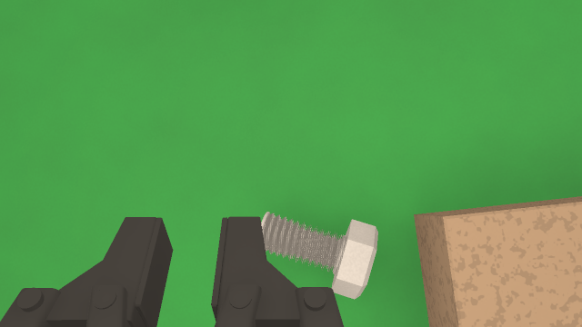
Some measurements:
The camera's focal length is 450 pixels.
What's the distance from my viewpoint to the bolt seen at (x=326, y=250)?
Estimated at 0.165 meters.
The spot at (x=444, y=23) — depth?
I'd estimate 0.190 meters.
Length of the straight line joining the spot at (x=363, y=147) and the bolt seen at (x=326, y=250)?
Straight line: 0.048 meters.
